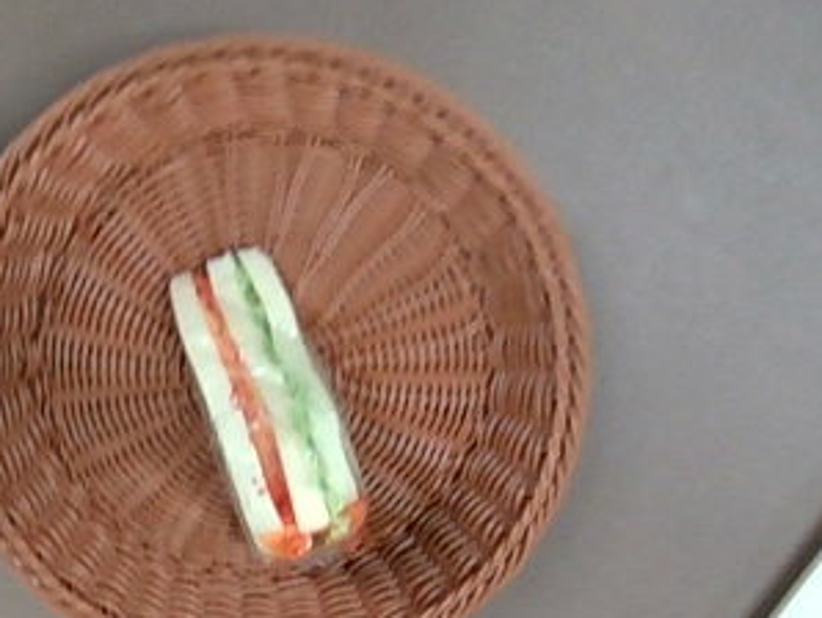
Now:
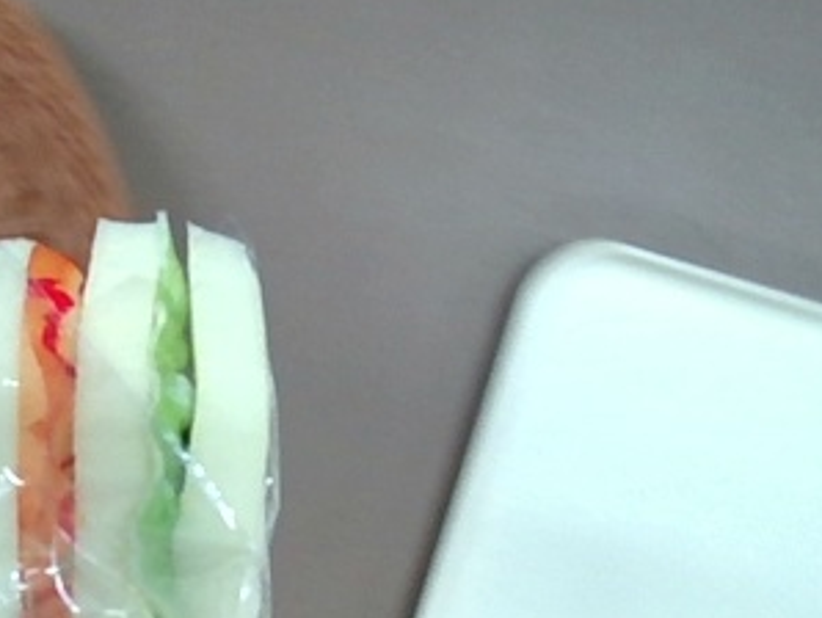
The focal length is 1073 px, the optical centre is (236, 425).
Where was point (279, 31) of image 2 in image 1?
[728, 242]
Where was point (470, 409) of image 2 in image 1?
[783, 575]
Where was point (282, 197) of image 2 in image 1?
[686, 375]
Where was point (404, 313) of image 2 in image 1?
[755, 489]
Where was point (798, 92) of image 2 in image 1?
out of view
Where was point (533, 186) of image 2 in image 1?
out of view
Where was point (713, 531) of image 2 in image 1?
out of view
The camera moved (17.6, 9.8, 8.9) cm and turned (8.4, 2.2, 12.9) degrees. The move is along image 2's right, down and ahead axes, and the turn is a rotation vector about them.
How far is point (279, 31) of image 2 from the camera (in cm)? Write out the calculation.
Same point in image 1: (728, 242)
Lens distortion: small
With the camera's turn undone = (728, 242) rotated by (-8.4, -2.2, -12.9) degrees = (636, 305)
Parallax in x = 636 - 279 = 357 px
Pixels from centre = 636 - 236 = 400 px
Depth = (focal length * move right - pixels from centre * move ahead) / parallax = (1073 * 17.6 - 400 * 8.9) / 357 = (18884.8 - 3560) / 357 = 15324.8 / 357 = 42.9 cm
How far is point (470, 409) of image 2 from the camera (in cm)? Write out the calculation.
Same point in image 1: (783, 575)
Lens distortion: small
With the camera's turn undone = (783, 575) rotated by (-8.4, -2.2, -12.9) degrees = (781, 610)
Parallax in x = 781 - 470 = 311 px
Pixels from centre = 781 - 236 = 545 px
Depth = (focal length * move right - pixels from centre * move ahead) / parallax = (1073 * 17.6 - 545 * 8.9) / 311 = (18884.8 - 4850.5) / 311 = 14034.3 / 311 = 45.1 cm
